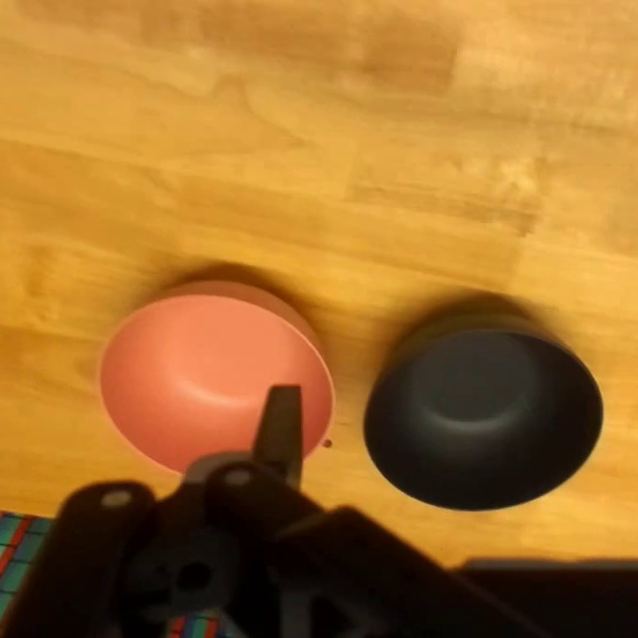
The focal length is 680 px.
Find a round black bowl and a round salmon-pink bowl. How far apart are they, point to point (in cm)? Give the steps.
Round black bowl: at (483, 422), depth ≈ 56.8 cm
Round salmon-pink bowl: at (209, 366), depth ≈ 54.9 cm
Difference in the image plane ≈ 22.9 cm
Depth difference = 56.8 - 54.9 = 1.9 cm
Total distance = √(difference in the image plane² + depth difference²) = √(22.9² + 1.9²) = 23.0 cm
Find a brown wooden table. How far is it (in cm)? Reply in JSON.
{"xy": [130, 158], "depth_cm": 46.5}
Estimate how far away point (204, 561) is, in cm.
11.4
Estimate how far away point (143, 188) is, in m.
0.48
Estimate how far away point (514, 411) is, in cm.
56.0
